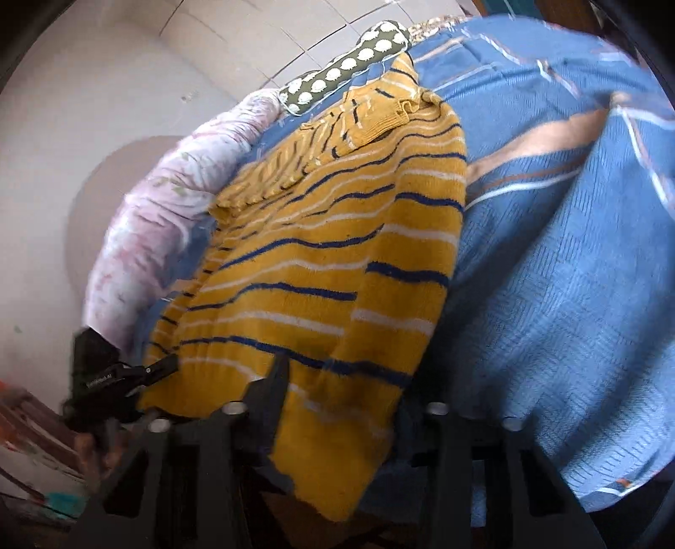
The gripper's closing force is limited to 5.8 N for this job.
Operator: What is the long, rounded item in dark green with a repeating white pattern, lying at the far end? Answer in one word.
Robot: Pillow
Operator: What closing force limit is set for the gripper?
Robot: The closing force limit is 5.8 N.
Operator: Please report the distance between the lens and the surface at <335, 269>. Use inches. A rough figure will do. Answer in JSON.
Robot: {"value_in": 6}
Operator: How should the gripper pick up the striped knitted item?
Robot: Pinch a loose edge of the fabric gently and lift slowly so the knit doesn't snag or stretch.
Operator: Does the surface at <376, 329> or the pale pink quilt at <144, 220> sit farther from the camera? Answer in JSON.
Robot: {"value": "pale pink quilt at <144, 220>"}
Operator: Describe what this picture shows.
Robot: A mustard garment with navy and pale stripes is spread out on a bed with blue covers, with a floral bundle and a patterned pillow nearby and dark gripper parts at the bottom.
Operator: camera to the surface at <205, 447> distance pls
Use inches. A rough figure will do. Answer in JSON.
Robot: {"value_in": 2}
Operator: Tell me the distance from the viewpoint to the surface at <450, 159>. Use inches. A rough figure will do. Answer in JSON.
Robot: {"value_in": 5}
